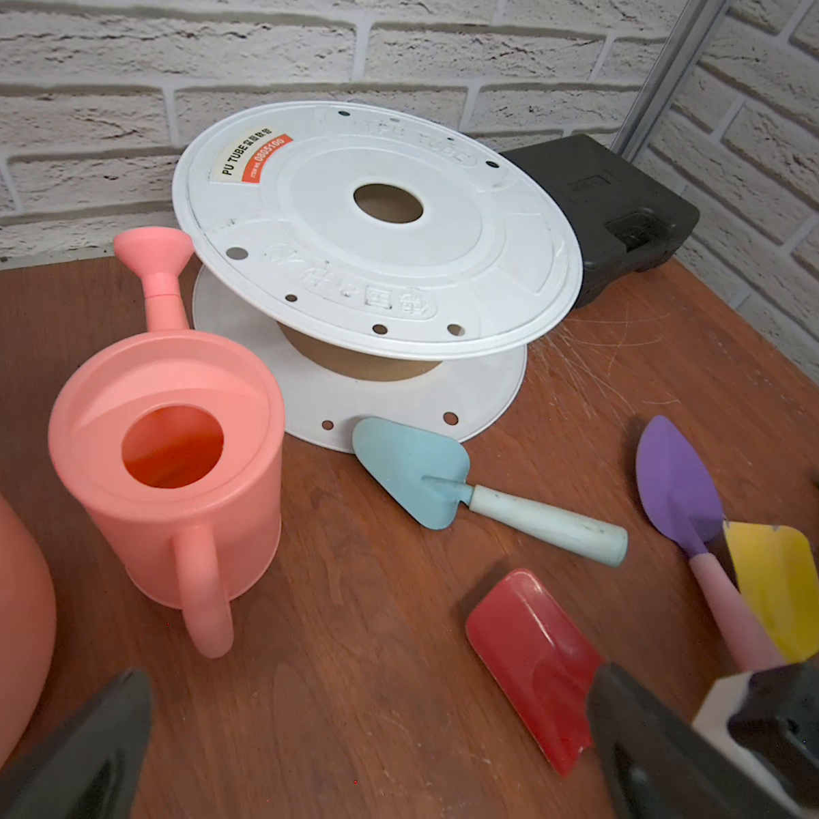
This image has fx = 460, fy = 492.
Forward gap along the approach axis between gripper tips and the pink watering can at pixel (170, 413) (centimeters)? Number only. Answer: 11.9
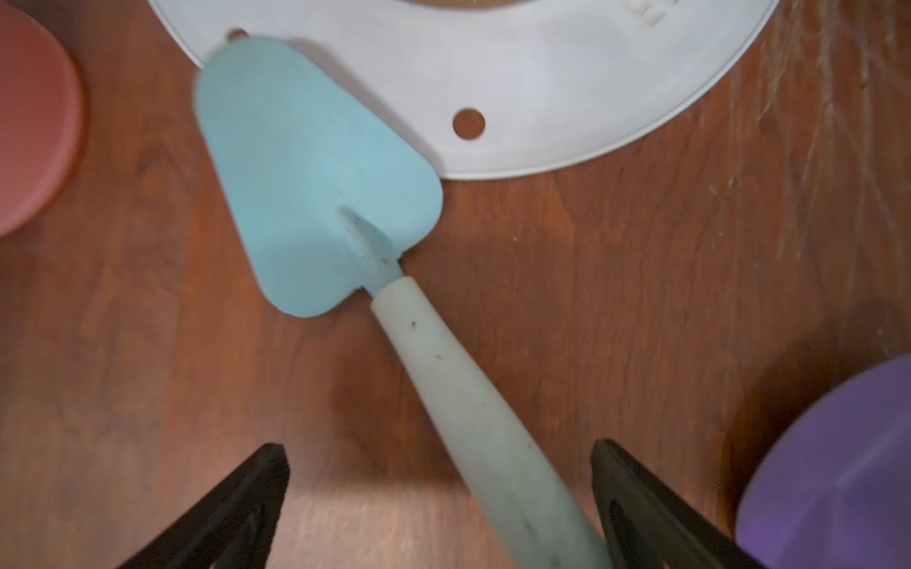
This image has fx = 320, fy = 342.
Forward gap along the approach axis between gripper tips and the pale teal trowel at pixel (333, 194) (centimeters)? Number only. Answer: 5.5
